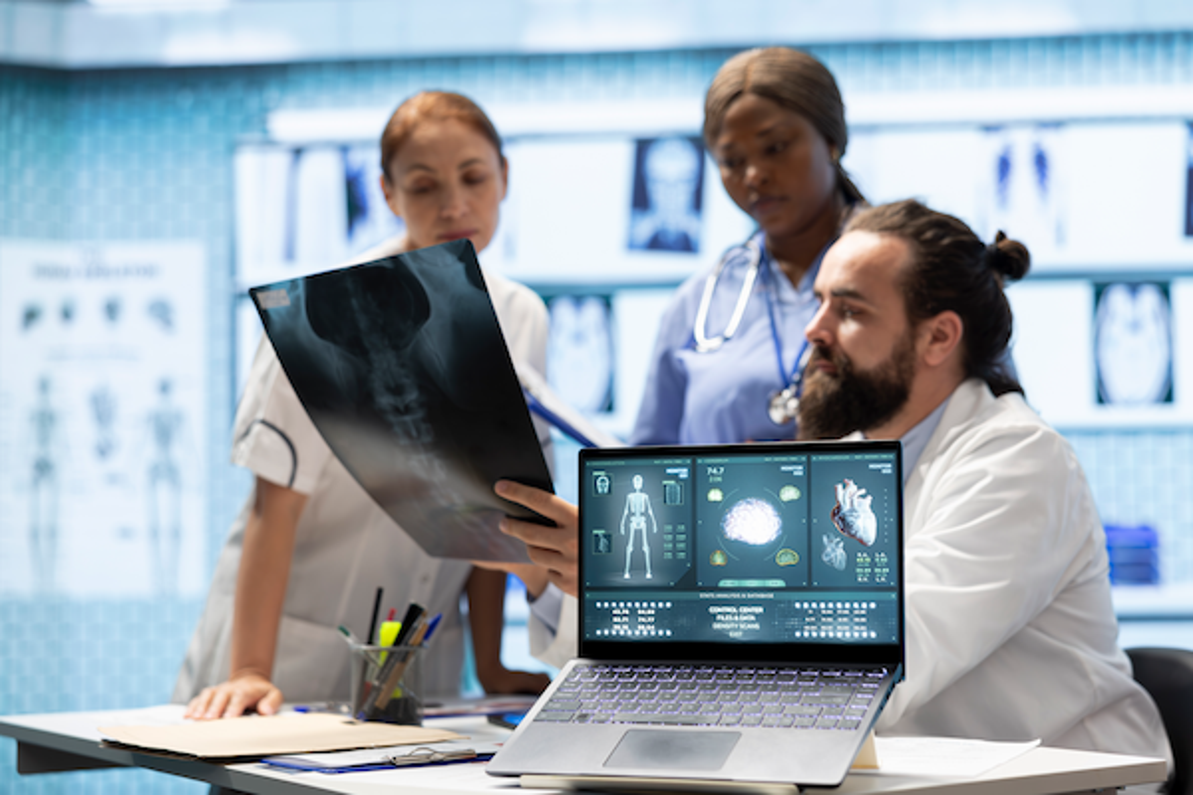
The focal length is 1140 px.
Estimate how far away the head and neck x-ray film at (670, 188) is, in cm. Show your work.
Edges: (669, 137), (663, 251)
Physical size ≈ 31.3 cm
Size in the image = √((669 - 663)² + (251 - 137)²) = 114 px
Distance from the camera = focal length · physical size / size in the image = 1140 · 31.3 / 114 = 313.0 cm
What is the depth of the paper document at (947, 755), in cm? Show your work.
Edges: (874, 741), (1038, 745)
Physical size ≈ 16.0 cm
Size in the image = √((1038 - 874)² + (745 - 741)²) = 164 px
Distance from the camera = focal length · physical size / size in the image = 1140 · 16.0 / 164 = 111.2 cm
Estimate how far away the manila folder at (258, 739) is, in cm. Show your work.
Edges: (100, 727), (459, 736)
Physical size ≈ 39.7 cm
Size in the image = √((459 - 100)² + (736 - 727)²) = 359 px
Distance from the camera = focal length · physical size / size in the image = 1140 · 39.7 / 359 = 126.1 cm
